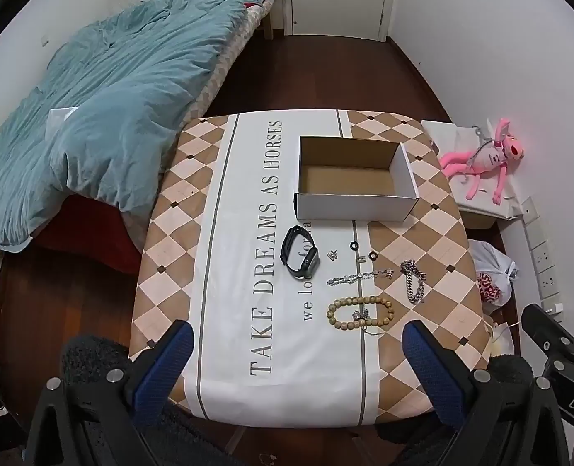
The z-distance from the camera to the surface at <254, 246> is 385 millimetres.
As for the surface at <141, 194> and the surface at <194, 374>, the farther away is the surface at <141, 194>.
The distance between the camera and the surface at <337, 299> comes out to 336 millimetres.
